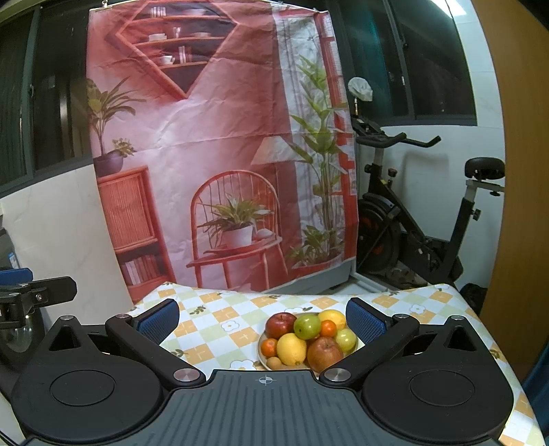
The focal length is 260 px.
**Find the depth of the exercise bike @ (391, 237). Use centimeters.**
The exercise bike @ (391, 237) sits about 132.3 cm away.

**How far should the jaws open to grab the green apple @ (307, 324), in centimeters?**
I'd say 4.8 cm.

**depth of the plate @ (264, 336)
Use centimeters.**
The camera is 50.0 cm from the plate @ (264, 336).

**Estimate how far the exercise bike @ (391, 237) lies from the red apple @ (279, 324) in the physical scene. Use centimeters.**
approx 110.3 cm

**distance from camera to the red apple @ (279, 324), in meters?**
Its depth is about 0.480 m.

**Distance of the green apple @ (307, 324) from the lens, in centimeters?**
Looks like 42.9 cm.

